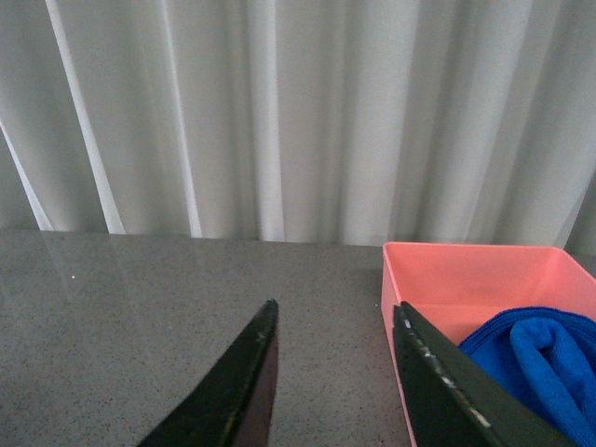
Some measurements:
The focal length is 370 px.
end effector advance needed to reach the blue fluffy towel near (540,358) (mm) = 183
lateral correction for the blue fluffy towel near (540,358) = right
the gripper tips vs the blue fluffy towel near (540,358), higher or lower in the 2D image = higher
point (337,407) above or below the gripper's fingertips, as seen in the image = below
